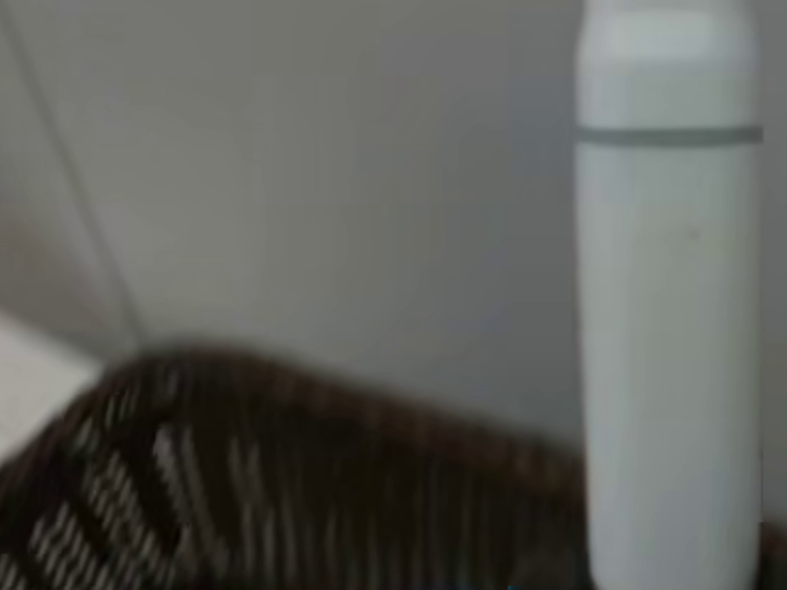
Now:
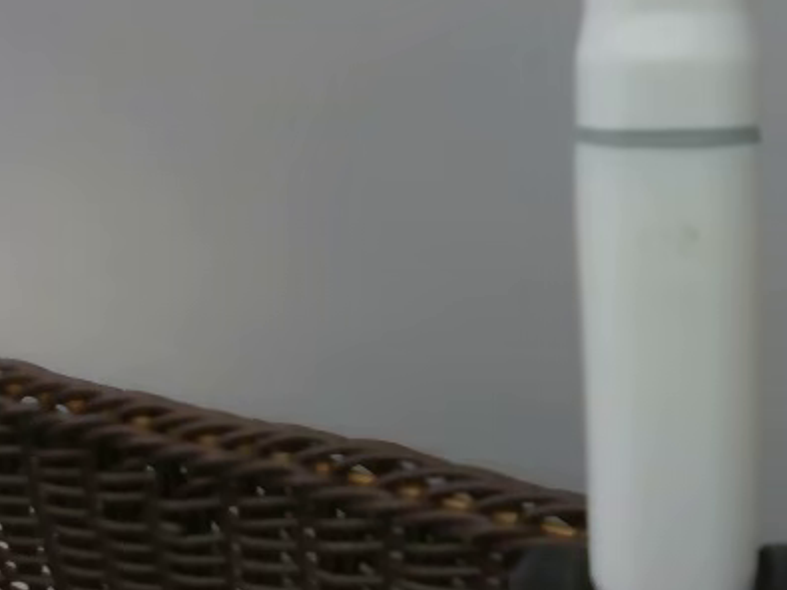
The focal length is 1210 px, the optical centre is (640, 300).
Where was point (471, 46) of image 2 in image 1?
[569, 194]
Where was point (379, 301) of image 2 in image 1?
[490, 345]
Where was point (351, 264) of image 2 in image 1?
[472, 318]
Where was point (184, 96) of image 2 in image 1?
[361, 200]
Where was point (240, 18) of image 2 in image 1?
[409, 158]
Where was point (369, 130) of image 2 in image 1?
[494, 236]
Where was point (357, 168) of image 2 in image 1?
[483, 258]
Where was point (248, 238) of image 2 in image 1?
[397, 295]
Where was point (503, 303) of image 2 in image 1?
[579, 353]
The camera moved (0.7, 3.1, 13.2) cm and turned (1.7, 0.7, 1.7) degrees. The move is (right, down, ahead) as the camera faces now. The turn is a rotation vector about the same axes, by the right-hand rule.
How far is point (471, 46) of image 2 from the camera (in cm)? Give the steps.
Same point in image 1: (569, 194)
Lens distortion: small
Corrected for the turn = (569, 194) rotated by (-1.7, -0.7, -1.7) degrees = (552, 232)
Shift in y = 232 - 46 = 186 px
Pixels from centre = 232 - 300 = -68 px
Depth = (focal length * move down - pixels from centre * move ahead) / shift = (1210 * 3.1 - (-68) * 13.2) / 186 = (3751 - (-897.6)) / 186 = 4648.6 / 186 = 25.0 cm
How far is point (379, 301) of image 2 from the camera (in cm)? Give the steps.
Same point in image 1: (490, 345)
Lens distortion: small
Corrected for the turn = (490, 345) rotated by (-1.7, -0.7, -1.7) degrees = (477, 386)
Shift in x = 477 - 379 = 98 px
Pixels from centre = 477 - 640 = -163 px
Depth = (focal length * move right - pixels from centre * move ahead) / shift = (1210 * 0.7 - (-163) * 13.2) / 98 = (847 - (-2151.6)) / 98 = 2998.6 / 98 = 30.6 cm
